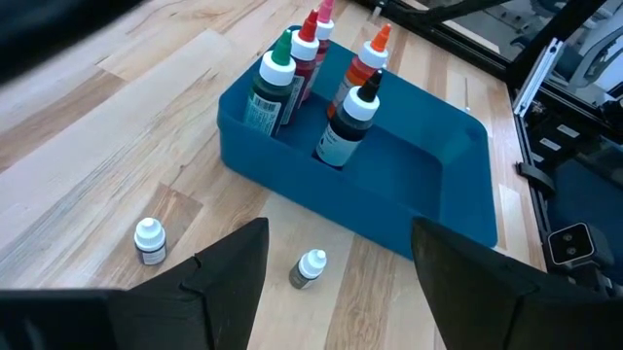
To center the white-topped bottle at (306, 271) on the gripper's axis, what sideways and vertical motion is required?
1.6cm left, then 8.8cm down
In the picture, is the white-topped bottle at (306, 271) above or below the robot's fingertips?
below
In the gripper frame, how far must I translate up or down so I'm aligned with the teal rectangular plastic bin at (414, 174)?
7.2cm down
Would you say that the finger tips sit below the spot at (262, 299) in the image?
no
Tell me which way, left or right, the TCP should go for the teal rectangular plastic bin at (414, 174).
right
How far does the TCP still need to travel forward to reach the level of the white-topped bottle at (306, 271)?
roughly 9.7cm
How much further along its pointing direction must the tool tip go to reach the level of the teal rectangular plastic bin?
roughly 26.9cm
